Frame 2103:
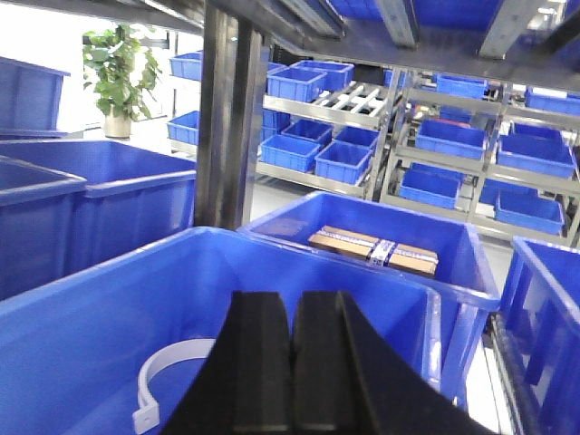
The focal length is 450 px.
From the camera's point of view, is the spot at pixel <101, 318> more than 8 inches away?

Yes

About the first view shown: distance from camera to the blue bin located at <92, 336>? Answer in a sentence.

The depth is 17 inches.

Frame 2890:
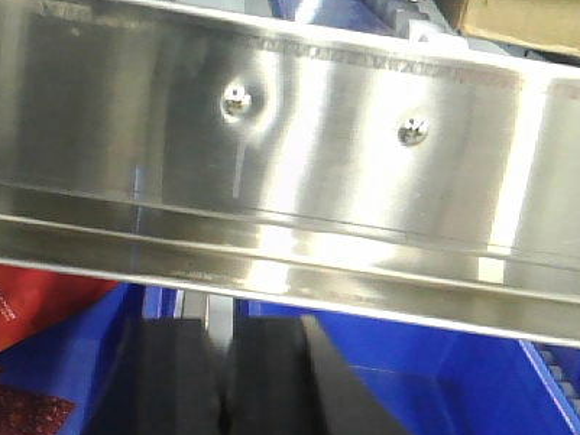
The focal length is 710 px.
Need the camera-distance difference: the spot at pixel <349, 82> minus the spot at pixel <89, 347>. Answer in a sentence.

That's about -26 inches.

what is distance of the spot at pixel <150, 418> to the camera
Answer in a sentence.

That's 3 inches.

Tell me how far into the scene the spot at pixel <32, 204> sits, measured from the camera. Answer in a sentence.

The depth is 10 inches.

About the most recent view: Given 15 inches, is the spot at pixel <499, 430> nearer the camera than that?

No

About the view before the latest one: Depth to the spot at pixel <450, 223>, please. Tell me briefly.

38 inches, roughly.

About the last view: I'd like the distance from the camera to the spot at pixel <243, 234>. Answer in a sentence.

I'd estimate 10 inches.

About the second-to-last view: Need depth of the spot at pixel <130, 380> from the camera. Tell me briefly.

Maybe 20 inches.

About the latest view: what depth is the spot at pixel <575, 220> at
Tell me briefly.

Roughly 10 inches from the viewpoint.

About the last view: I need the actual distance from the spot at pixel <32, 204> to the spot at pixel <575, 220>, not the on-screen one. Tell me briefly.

Looks like 7 inches.

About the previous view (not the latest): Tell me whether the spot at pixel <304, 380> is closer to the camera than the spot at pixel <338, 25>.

Yes

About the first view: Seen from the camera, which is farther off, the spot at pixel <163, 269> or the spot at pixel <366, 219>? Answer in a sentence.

The spot at pixel <366, 219> is further.

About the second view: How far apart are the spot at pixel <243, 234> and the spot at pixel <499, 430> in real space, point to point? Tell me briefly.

29 inches

